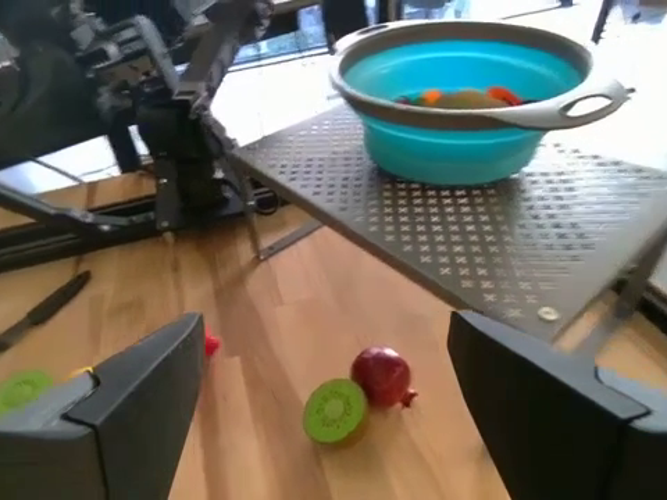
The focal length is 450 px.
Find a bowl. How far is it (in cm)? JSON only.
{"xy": [437, 146], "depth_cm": 30.5}
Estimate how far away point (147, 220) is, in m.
0.565
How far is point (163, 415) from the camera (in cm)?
7.9
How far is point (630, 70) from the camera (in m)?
2.792
